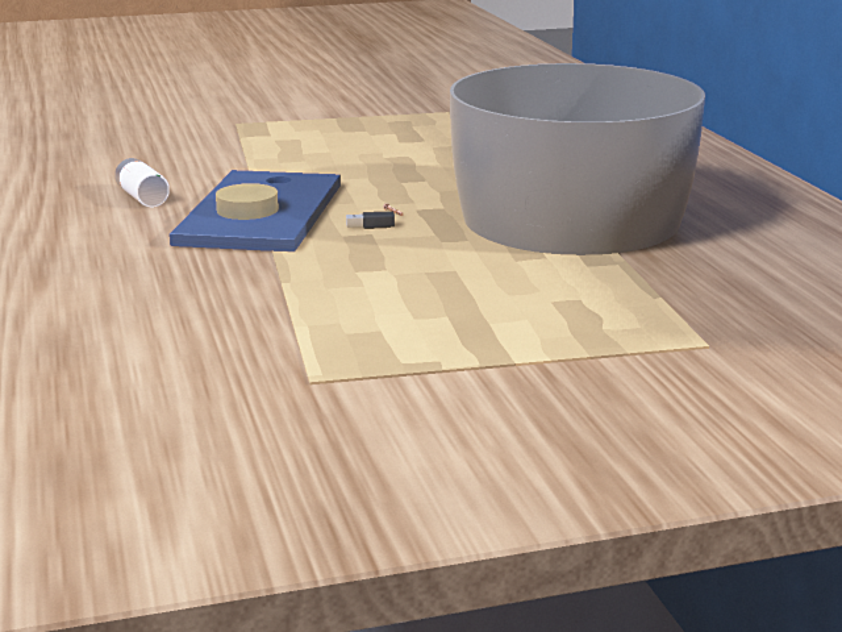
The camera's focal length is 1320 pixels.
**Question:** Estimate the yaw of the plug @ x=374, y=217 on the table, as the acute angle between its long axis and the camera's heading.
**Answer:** Around 82 deg

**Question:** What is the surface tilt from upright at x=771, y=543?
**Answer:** Around 0 deg

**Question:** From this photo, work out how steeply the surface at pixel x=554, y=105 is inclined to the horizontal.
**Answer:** Around 87 deg

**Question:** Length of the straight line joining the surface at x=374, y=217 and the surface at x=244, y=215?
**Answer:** Around 9 cm

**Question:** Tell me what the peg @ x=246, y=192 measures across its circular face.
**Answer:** Around 4 cm

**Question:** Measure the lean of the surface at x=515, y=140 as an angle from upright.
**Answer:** Around 1 deg

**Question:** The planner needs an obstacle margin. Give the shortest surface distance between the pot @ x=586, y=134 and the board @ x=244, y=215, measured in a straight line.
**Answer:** Around 10 cm

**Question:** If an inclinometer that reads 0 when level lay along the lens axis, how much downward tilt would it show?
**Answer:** Around 23 deg

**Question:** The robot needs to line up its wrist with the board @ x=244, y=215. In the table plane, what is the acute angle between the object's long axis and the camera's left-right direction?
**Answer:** Around 81 deg

